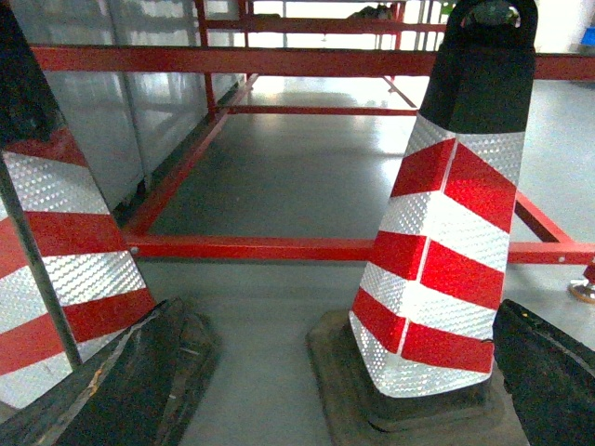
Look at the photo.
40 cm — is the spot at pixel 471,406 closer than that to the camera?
no
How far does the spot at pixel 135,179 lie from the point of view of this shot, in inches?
49.1 in
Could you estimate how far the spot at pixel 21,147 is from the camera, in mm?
414 mm
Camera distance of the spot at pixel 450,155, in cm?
44.9 cm
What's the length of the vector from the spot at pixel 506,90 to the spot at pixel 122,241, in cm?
55.5 cm
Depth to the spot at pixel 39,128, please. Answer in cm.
43.5 cm
